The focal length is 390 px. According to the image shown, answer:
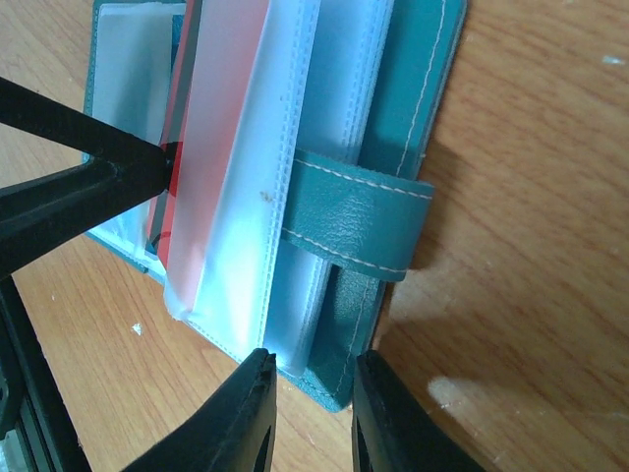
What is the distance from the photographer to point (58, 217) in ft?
0.334

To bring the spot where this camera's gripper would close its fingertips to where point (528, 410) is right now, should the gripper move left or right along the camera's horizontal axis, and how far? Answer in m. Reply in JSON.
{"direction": "right", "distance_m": 0.041}

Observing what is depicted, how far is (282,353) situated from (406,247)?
43 mm

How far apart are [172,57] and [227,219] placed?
69 millimetres

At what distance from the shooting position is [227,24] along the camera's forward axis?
0.326 ft

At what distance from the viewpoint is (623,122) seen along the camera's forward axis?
6.5 cm

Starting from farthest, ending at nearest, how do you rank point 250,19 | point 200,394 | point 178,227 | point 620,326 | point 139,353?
point 139,353 → point 200,394 → point 178,227 → point 250,19 → point 620,326

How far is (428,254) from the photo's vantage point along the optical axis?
8.7 cm

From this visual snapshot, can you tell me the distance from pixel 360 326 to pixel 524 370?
0.035 metres

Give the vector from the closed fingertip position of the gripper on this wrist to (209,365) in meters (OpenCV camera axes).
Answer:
(-0.039, 0.014, 0.041)

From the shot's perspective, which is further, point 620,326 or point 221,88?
point 221,88

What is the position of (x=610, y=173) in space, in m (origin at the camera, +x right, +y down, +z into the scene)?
(0.052, -0.011, 0.067)

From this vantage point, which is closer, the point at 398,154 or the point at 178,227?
the point at 398,154

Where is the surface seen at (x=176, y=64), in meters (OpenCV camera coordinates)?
(-0.045, -0.055, 0.125)

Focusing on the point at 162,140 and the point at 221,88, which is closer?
the point at 221,88

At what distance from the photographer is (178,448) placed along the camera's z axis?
0.170ft

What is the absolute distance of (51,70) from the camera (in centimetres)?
21.6

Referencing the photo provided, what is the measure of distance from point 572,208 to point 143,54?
143 mm

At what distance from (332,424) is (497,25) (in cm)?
10.3

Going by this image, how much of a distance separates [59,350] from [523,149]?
25.3cm

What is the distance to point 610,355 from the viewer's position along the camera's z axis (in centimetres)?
6.7

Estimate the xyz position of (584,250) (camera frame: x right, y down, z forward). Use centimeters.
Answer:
(4.9, 0.3, 6.9)

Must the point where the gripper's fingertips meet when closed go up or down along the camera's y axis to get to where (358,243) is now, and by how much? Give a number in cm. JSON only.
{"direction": "up", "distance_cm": 3.1}

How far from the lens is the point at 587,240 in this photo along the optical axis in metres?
0.069

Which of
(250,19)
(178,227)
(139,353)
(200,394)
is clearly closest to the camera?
(250,19)

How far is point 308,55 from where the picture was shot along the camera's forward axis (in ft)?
0.266

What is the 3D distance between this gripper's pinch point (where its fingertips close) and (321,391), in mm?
9
